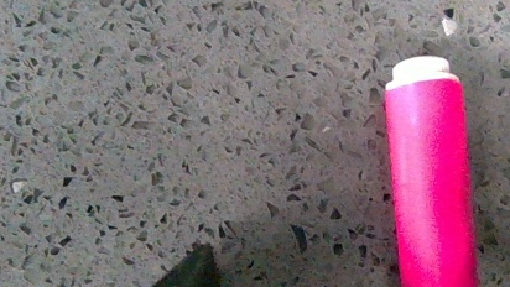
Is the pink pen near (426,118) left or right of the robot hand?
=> right
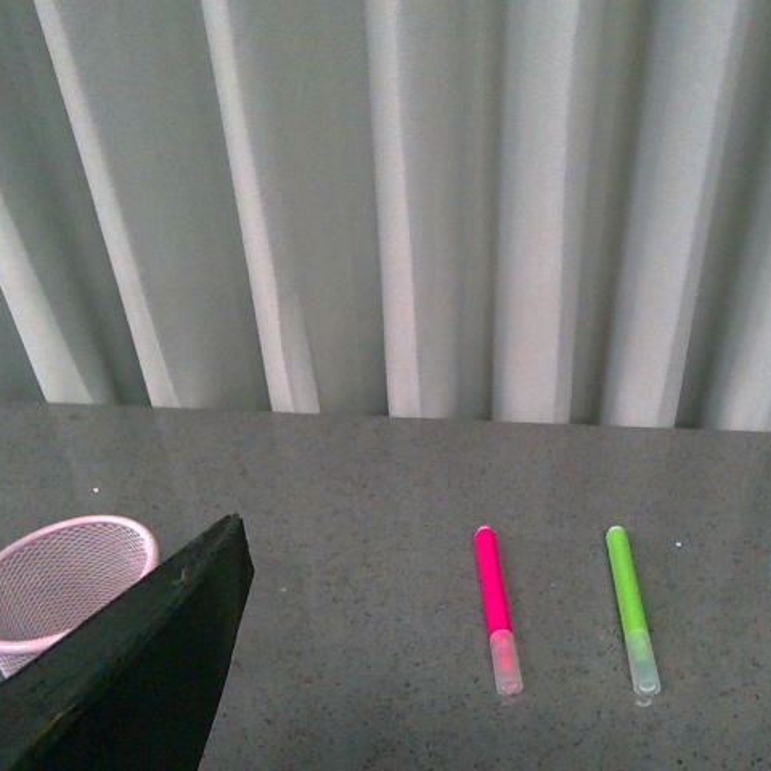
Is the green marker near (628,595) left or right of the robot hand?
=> right
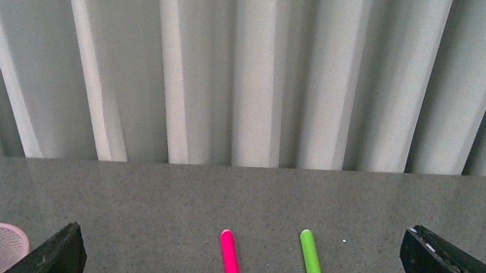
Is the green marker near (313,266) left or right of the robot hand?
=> right
